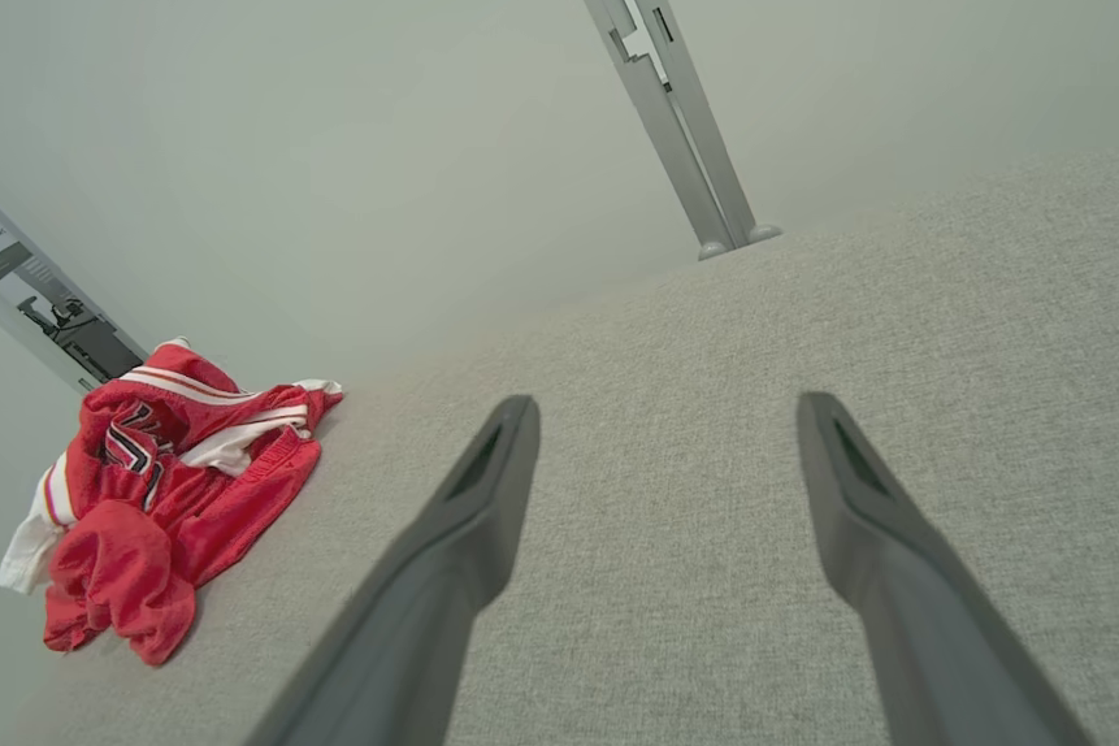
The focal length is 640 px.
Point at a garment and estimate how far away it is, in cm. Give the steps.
Pixel: (161, 495)
Edges: (66, 448), (252, 547)
Apparent span = sqrt((252 - 66)**2 + (547 - 448)**2) = 211 px
Physical span ~ 14.9 cm
Depth = focal length * physical span / apparent span = 640 * 14.9 / 211 = 45.2 cm
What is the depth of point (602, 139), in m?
0.75
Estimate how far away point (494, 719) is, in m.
0.24
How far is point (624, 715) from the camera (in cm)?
21.4
